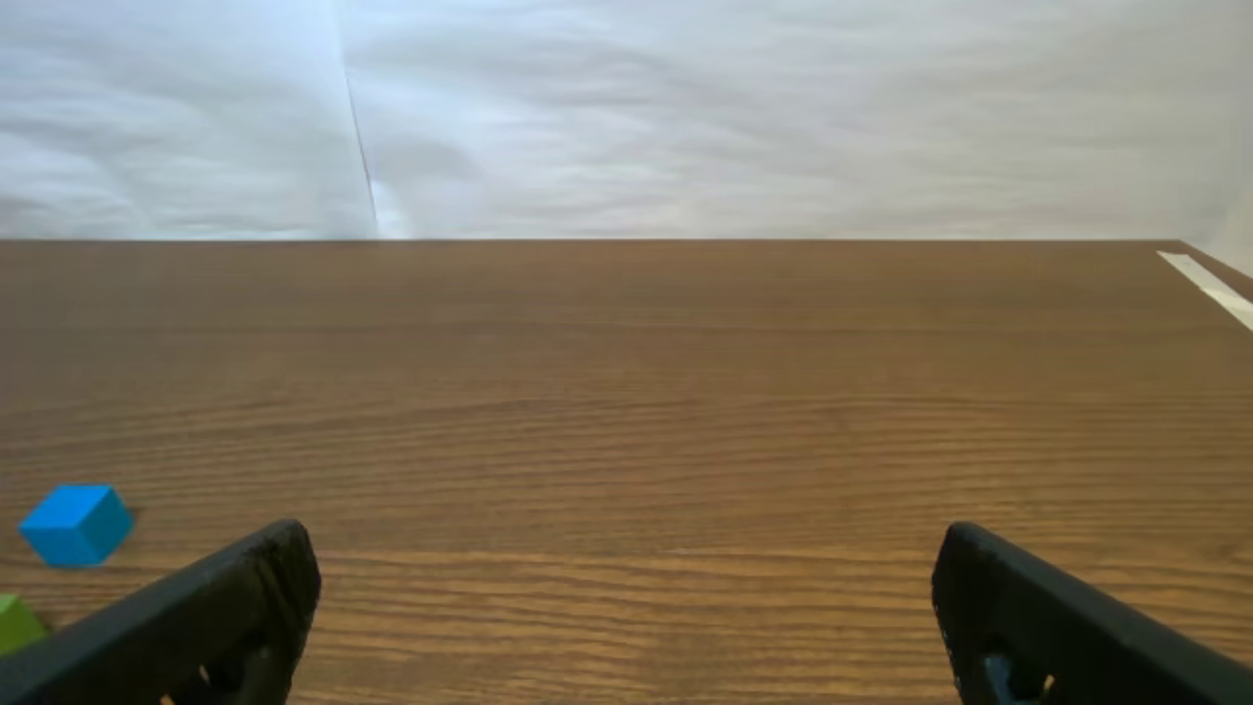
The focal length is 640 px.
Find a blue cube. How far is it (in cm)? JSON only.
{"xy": [79, 523], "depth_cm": 29.4}
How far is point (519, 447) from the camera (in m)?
0.38
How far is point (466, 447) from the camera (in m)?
0.38
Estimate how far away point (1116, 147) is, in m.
0.59
